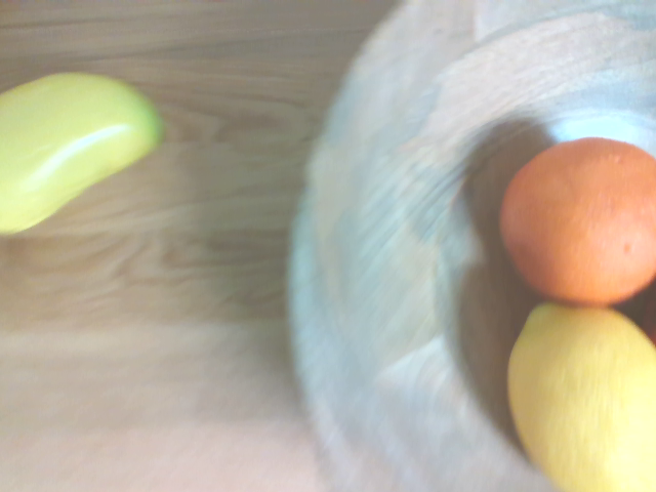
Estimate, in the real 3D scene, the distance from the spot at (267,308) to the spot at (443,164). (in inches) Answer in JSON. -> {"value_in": 4.9}
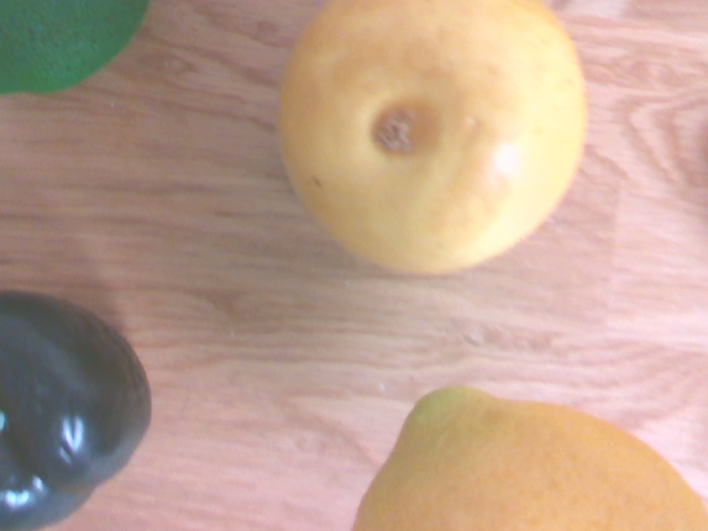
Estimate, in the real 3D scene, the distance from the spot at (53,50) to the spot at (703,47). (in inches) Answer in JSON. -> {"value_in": 7.4}
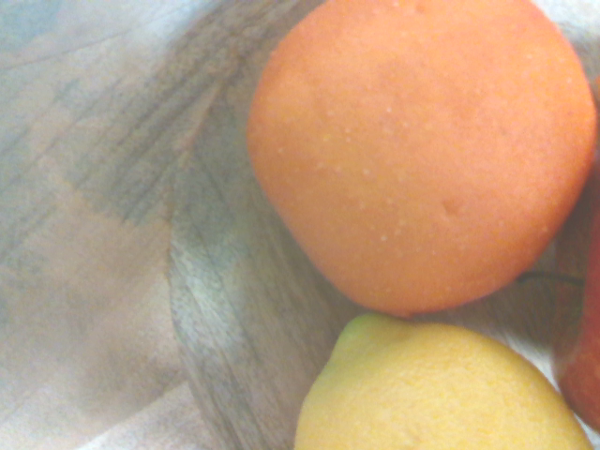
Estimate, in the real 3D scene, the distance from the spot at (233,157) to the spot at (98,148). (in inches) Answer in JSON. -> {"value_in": 1.6}
